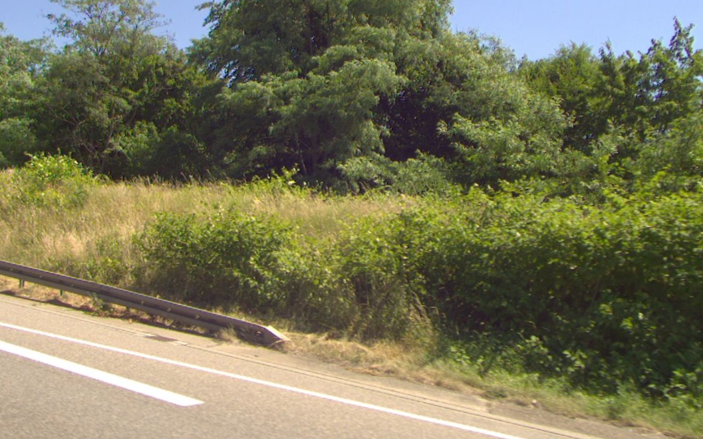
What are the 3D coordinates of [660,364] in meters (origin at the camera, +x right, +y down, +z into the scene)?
(4.30, 1.96, 9.48)

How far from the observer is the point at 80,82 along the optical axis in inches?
1459

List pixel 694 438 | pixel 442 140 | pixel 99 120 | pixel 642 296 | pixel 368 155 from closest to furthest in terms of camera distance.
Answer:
pixel 694 438 < pixel 642 296 < pixel 368 155 < pixel 442 140 < pixel 99 120

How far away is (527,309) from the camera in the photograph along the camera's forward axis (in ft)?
38.4

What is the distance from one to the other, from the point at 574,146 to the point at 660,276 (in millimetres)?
19502

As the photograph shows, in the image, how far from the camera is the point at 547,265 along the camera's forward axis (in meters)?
11.1

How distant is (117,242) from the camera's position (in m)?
15.7

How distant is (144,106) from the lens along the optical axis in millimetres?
40905

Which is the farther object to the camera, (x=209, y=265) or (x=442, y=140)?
(x=442, y=140)

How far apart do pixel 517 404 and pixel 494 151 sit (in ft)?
61.5

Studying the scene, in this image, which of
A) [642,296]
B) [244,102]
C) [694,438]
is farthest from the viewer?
[244,102]

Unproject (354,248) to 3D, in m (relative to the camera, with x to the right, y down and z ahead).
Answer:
(0.04, 0.55, 12.70)

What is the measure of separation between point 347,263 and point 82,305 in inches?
210

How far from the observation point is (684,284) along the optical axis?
9.69 metres

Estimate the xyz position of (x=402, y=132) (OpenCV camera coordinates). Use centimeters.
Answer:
(231, -390, 3127)

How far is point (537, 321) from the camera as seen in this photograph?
10.8 m

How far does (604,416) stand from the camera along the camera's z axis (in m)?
8.26

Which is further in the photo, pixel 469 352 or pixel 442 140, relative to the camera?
pixel 442 140

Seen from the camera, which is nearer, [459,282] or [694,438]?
[694,438]

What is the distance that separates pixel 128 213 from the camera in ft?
57.3

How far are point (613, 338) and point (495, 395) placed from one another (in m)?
3.15

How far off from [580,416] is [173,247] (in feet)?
28.9

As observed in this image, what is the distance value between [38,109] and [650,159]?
35.3 m
